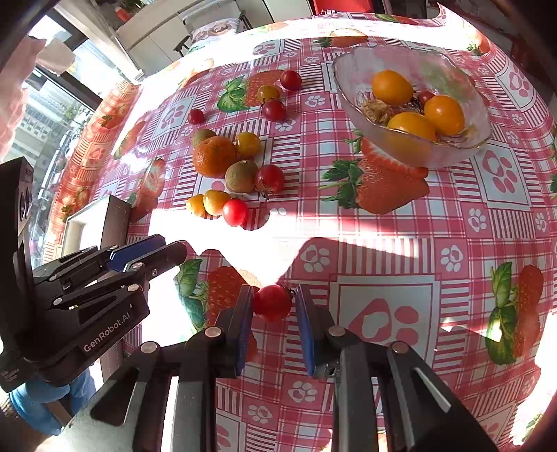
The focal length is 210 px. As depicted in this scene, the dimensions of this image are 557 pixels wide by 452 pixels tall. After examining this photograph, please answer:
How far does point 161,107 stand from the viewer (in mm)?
286

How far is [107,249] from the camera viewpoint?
14.2 centimetres

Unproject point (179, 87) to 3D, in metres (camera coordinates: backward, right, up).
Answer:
(-0.285, -0.166, 0.268)

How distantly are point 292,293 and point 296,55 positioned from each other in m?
0.289

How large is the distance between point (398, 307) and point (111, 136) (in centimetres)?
57.5

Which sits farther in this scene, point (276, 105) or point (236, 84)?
point (236, 84)

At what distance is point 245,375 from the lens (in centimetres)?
13.3

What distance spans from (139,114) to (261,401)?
49.2 cm

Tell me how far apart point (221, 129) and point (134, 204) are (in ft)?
0.470

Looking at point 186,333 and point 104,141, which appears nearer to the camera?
point 186,333

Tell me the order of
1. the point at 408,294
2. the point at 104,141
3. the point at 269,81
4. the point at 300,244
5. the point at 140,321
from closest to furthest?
the point at 140,321 → the point at 408,294 → the point at 300,244 → the point at 269,81 → the point at 104,141

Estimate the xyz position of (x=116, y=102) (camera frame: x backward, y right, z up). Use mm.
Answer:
(-358, -407, 350)

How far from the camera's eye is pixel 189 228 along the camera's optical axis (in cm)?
18.3

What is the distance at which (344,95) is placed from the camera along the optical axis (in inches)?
4.36

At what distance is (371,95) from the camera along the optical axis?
0.155m

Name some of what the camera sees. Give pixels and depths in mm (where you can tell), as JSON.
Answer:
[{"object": "glass bowl", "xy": [452, 153]}, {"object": "red cherry tomato", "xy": [272, 302], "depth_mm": 114}]

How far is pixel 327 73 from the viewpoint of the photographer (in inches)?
7.15

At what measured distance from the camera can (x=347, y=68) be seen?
0.127 meters
